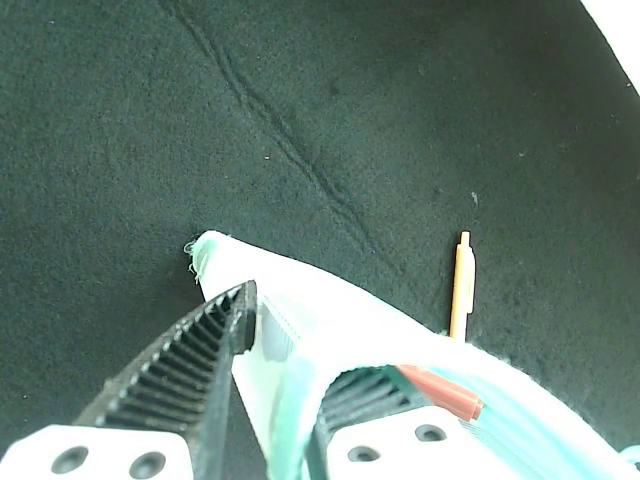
When you look at this picture and think about how far things are from the camera, which would you say is nearer, the surface at column 190, row 358 or the surface at column 359, row 441?
Answer:
The surface at column 359, row 441
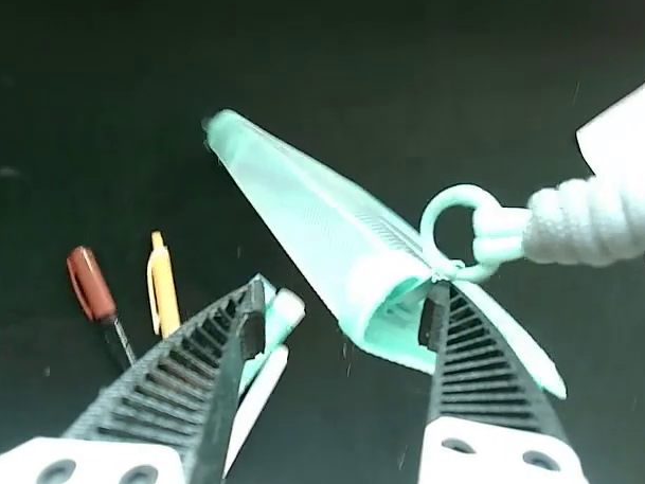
When you look at this picture and think about how far things are from the camera, which would you say is nearer, the surface at column 632, row 448 or the surface at column 164, row 412?
Answer:
The surface at column 164, row 412
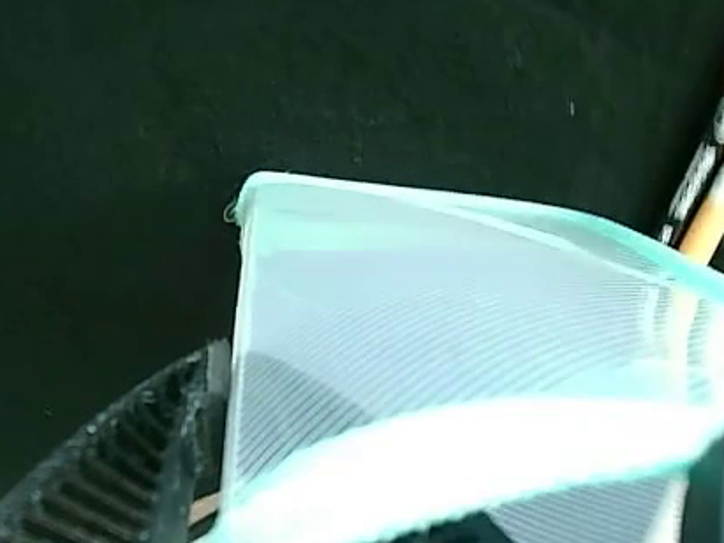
When you look at this picture and think about how far things are from the camera, which would you say is nearer, the surface at column 705, row 187 or the surface at column 393, row 480?
Answer:
The surface at column 393, row 480
